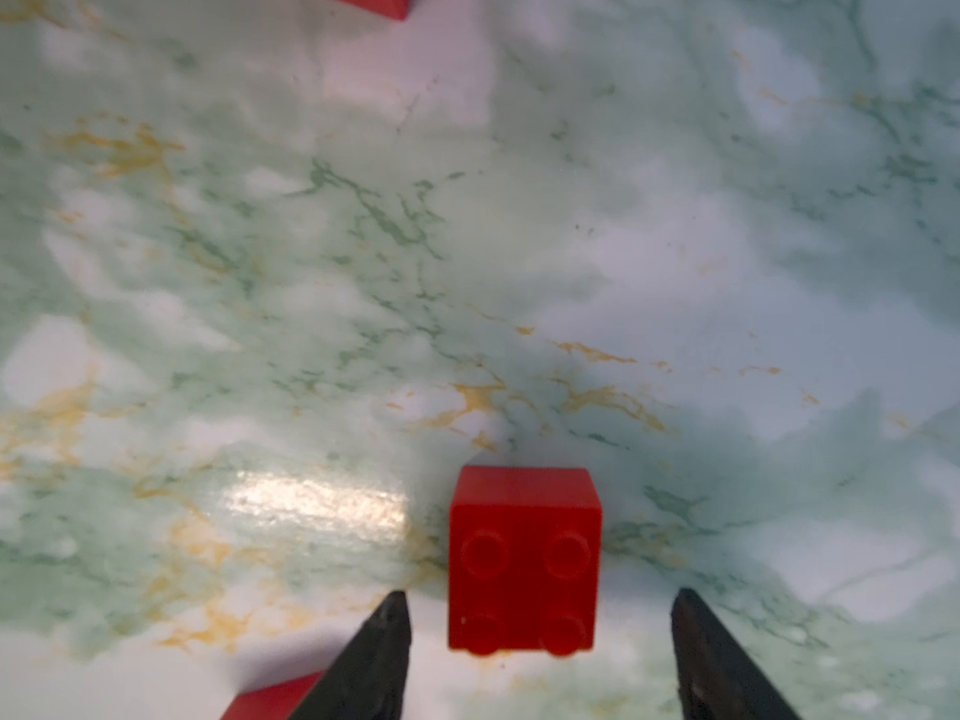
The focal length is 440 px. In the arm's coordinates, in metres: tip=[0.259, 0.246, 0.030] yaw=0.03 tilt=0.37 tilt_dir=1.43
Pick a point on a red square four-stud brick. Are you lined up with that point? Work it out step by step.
Red square four-stud brick: pixel (523, 558)
Going straight down, the gripper lands at: (532, 616)
Error right in the picture ≈ -0.003 m
Error up in the picture ≈ 0.014 m
Picture right, in the arm's axes = (cos(yaw), sin(yaw)) = (cos(0.03), sin(0.03)) = (1.000, 0.030)
Picture up, in the arm's axes = (-sin(yaw), cos(yaw)) = (-0.030, 1.000)
Move = error right × picture right + error up × picture up = -0.003 × (1.000, 0.030) + 0.014 × (-0.030, 1.000) = (-0.003, 0.014) m
Goal = tip + move = (0.259, 0.246) + (-0.003, 0.014) = (0.256, 0.260) m
Distance to move = √((-0.003)² + 0.014²) = 0.014 m
Lined up (within 0.02 m)? 0.014 < 0.02, so yes
